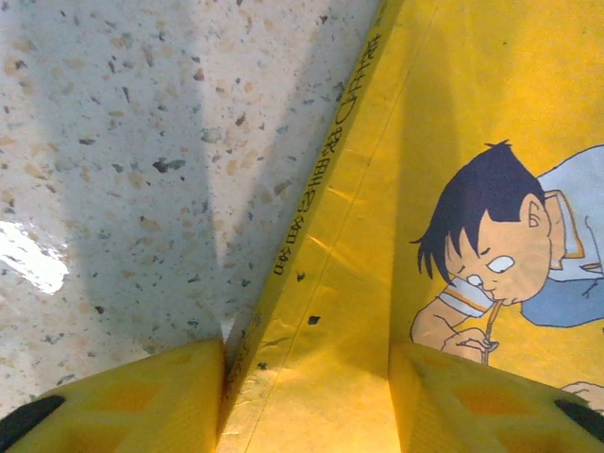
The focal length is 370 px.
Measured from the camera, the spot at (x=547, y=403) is 6.1 cm away.
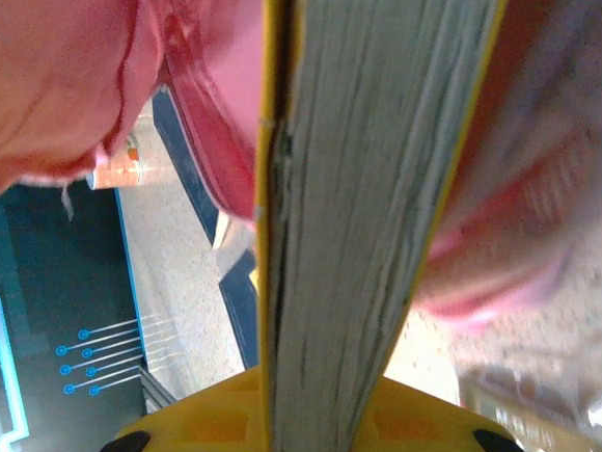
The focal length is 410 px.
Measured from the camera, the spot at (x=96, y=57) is 17.3 cm away.
